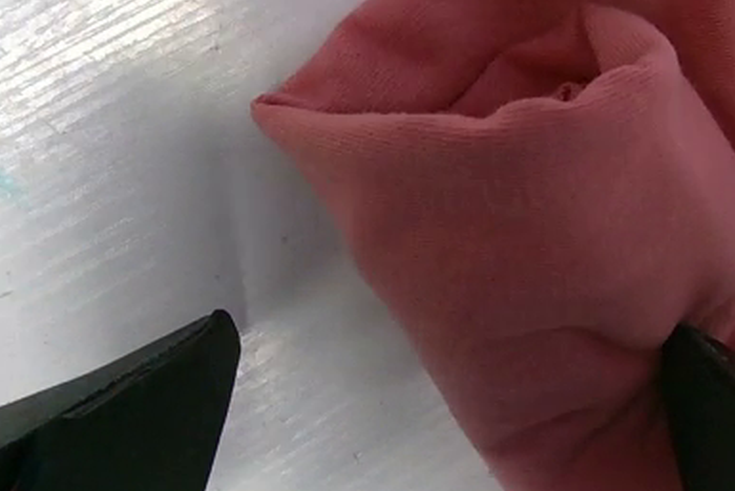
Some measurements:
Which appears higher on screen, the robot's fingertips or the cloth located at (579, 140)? The cloth located at (579, 140) is higher in the photo.
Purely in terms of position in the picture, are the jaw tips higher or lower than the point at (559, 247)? The jaw tips are lower in the picture.
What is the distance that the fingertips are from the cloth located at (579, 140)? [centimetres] Measured at the fingertips, my distance to the cloth located at (579, 140) is 5 cm.
